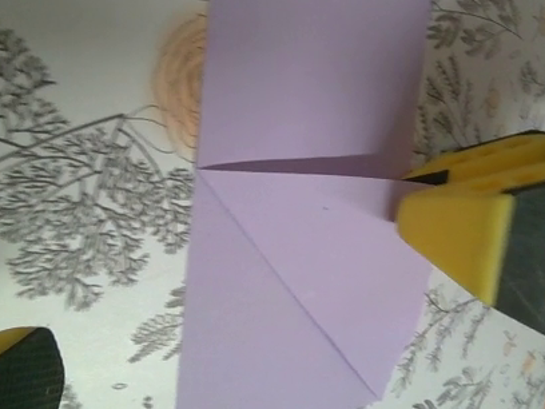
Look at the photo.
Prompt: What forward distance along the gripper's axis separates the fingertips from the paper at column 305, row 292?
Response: Roughly 2.8 inches

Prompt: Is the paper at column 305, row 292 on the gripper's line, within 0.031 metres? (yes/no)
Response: No

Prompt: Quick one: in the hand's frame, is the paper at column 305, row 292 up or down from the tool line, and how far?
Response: Down: 1.9 inches

